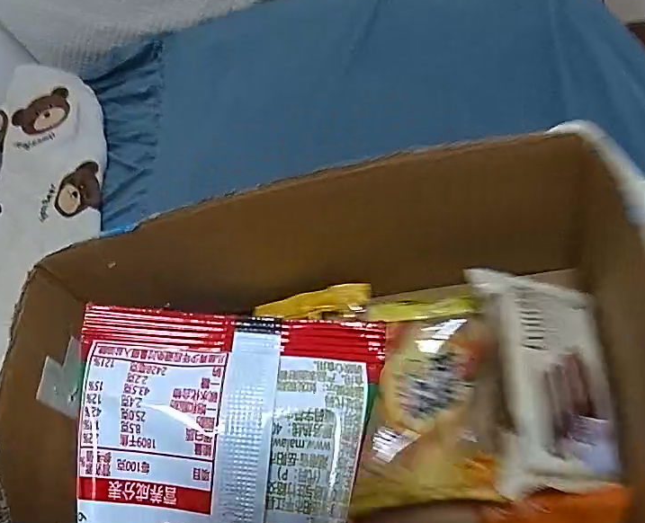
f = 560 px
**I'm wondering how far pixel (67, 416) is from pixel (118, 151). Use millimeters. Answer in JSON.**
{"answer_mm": 991}

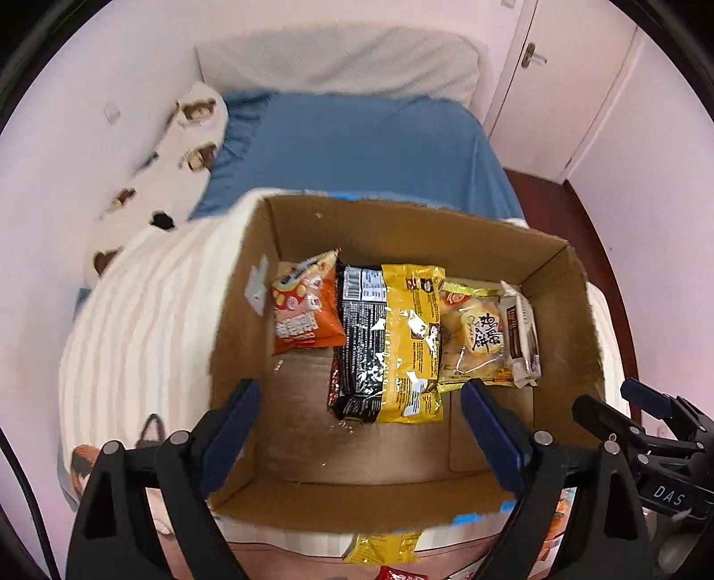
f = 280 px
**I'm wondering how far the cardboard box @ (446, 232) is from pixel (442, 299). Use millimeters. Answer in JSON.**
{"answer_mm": 70}

